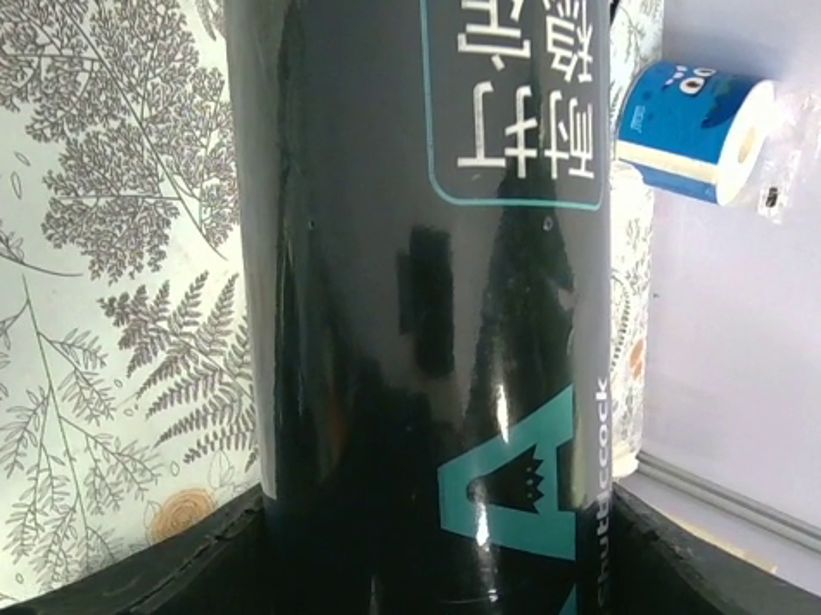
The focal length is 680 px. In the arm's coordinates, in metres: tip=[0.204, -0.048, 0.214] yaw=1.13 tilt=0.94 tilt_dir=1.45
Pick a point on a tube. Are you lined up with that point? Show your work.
Tube: at (432, 413)
Spot straight below the gripper: (14, 258)
Gap right in the image ≈ -0.027 m (measured parallel to the ground, though from here the point appears right of the landing spot)
Gap up in the image ≈ 0.045 m (measured parallel to the ground, though from here the point appears below the landing spot)
Image right, in the arm's axes = (cos(yaw), sin(yaw)) = (cos(1.13), sin(1.13)) = (0.427, 0.904)
Image up, in the arm's axes = (-sin(yaw), cos(yaw)) = (-0.904, 0.427)
Move = gap right * image right + gap up * image up = -0.027 * (0.427, 0.904) + 0.045 * (-0.904, 0.427) = (-0.052, -0.005) m
New position = tip + move = (0.204, -0.048) + (-0.052, -0.005) = (0.152, -0.053) m
Length of the move = sqrt((-0.052)^2 + (-0.005)^2) = 0.052 m
Lined up (within 0.02 m)? 0.052 >= 0.02, so no
